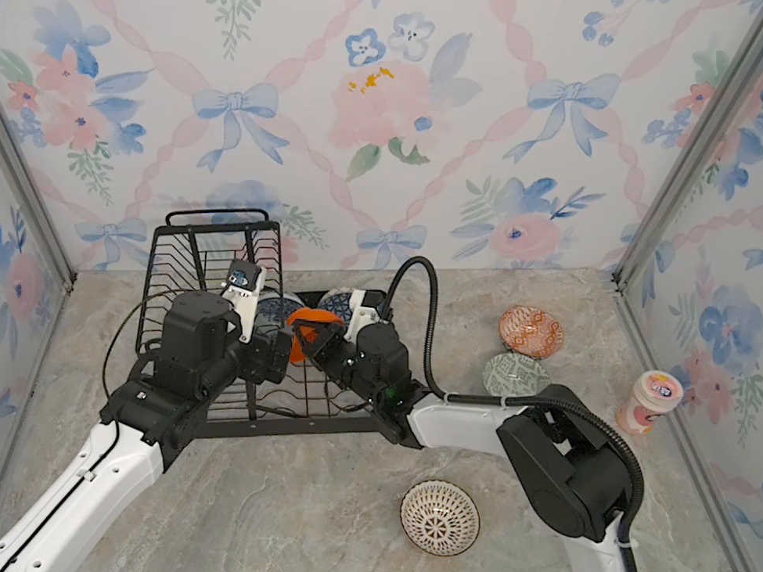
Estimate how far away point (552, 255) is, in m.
1.23
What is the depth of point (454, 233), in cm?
118.6
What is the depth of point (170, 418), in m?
0.54
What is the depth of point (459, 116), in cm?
99.3
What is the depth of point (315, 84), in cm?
95.0
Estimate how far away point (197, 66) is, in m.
0.93
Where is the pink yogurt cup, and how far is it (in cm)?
(654, 392), 91.8 cm
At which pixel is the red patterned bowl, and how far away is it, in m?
(530, 331), 1.114 m
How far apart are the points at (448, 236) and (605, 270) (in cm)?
36.3
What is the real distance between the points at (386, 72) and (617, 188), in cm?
50.3
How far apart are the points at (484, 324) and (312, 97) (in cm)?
53.7
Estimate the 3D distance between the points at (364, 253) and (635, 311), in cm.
58.3
